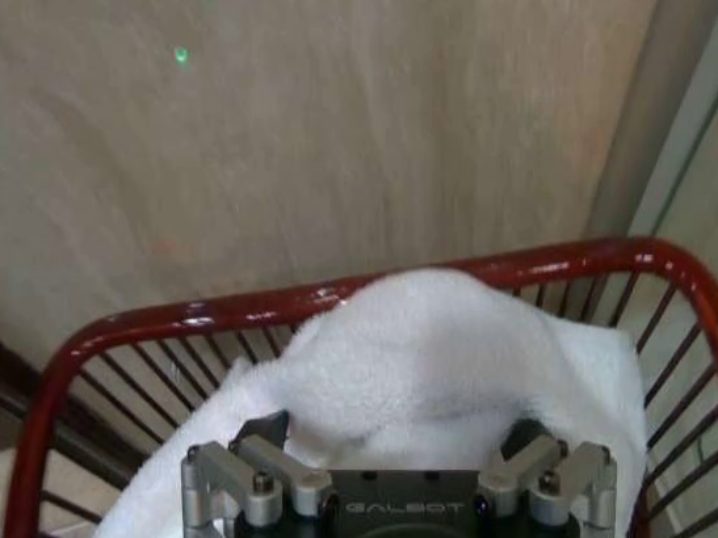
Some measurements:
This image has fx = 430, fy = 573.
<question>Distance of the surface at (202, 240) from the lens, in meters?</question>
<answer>I'd say 0.314 meters.</answer>
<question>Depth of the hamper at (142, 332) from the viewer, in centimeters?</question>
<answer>About 28.6 centimeters.</answer>
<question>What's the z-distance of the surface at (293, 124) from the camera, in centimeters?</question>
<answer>The camera is 26.6 centimeters from the surface at (293, 124).</answer>
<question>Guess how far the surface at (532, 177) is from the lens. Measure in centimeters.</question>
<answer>32.4 centimeters.</answer>
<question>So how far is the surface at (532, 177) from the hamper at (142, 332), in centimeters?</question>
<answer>29.4 centimeters</answer>
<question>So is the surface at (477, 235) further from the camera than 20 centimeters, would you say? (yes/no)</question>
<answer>yes</answer>
